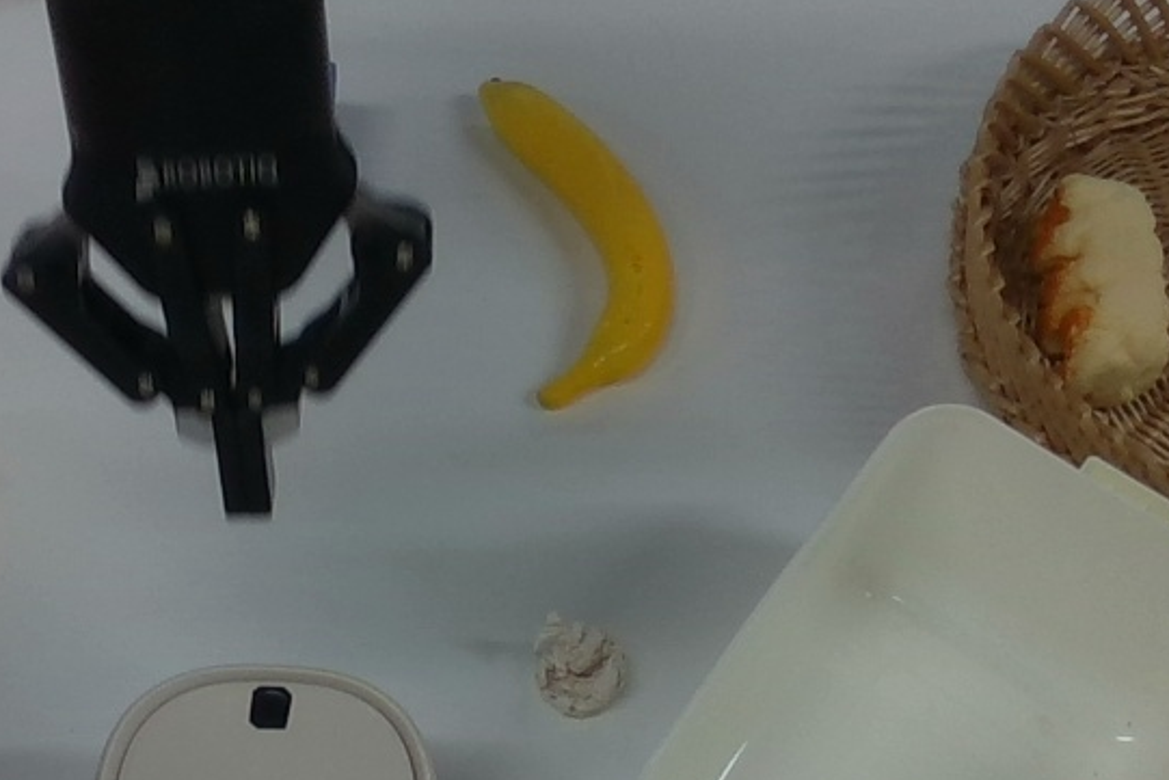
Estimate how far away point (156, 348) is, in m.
0.580
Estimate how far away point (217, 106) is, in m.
0.496
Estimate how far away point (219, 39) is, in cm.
48.7
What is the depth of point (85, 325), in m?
0.560
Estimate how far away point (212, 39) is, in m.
0.487
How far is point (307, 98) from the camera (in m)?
0.511
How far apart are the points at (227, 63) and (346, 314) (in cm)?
9.0
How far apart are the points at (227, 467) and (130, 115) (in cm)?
12.5
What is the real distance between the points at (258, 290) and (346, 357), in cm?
3.5
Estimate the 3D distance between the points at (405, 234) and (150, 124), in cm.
8.3
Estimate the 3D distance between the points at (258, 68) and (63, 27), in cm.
5.2
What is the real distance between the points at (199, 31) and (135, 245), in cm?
7.8
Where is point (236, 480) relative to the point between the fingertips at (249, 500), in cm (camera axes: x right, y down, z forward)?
-0.3, -0.5, -1.4
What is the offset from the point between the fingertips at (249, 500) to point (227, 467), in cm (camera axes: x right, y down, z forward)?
-0.5, -0.9, -1.9
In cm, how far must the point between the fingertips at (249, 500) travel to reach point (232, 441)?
2.9
